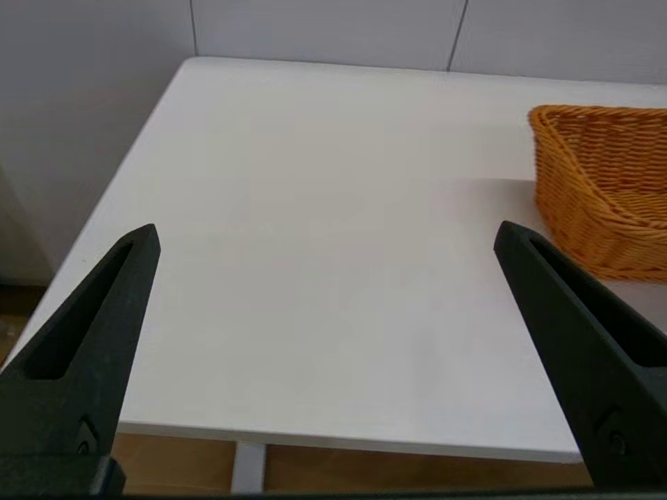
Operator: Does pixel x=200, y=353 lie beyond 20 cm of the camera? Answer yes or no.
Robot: yes
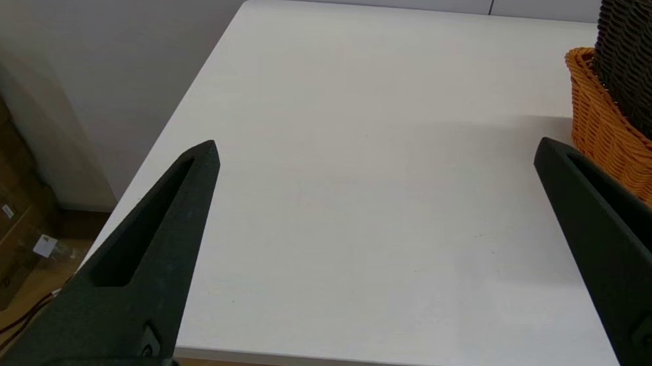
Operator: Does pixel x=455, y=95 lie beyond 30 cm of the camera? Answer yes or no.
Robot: yes
